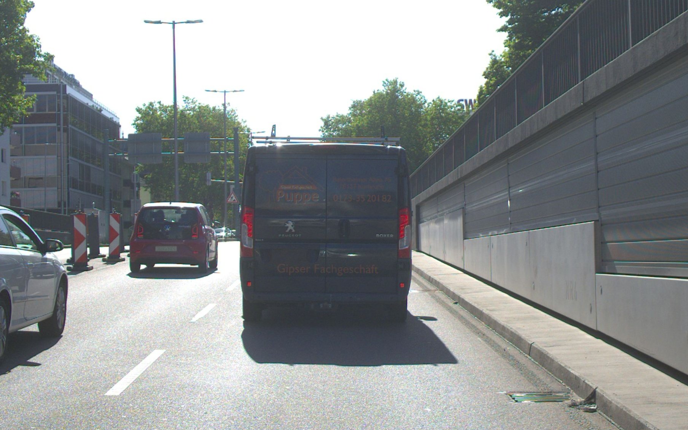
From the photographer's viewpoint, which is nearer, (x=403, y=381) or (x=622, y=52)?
(x=403, y=381)

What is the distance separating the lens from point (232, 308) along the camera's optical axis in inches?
713

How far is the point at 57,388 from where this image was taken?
1030 centimetres

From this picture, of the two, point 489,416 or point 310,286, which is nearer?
point 489,416

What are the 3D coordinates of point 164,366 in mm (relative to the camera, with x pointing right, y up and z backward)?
(-1630, -1362, -11837)

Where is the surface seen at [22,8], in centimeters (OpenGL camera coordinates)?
(-1450, 927, -5879)

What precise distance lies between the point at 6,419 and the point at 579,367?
4623 mm

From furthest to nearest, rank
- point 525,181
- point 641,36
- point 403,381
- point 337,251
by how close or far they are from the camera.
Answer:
1. point 525,181
2. point 337,251
3. point 641,36
4. point 403,381

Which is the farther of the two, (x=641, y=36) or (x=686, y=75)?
(x=641, y=36)

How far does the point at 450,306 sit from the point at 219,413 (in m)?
9.87

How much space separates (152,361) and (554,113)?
7.03 m

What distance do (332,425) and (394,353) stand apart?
4.16 m

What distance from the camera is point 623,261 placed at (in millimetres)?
11930

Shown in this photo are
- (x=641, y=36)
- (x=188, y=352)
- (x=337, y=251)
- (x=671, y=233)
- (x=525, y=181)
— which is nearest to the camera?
(x=671, y=233)

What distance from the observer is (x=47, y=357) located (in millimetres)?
12232

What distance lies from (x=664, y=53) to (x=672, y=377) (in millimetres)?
2459

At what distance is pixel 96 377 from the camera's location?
11.0 metres

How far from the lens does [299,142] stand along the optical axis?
52.7 ft

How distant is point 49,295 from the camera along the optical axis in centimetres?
1280

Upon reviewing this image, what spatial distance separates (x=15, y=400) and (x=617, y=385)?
4479 mm

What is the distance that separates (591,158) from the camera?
43.8 ft

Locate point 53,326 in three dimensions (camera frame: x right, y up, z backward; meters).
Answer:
(-2.93, -1.11, -13.16)

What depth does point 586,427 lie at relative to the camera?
8693mm
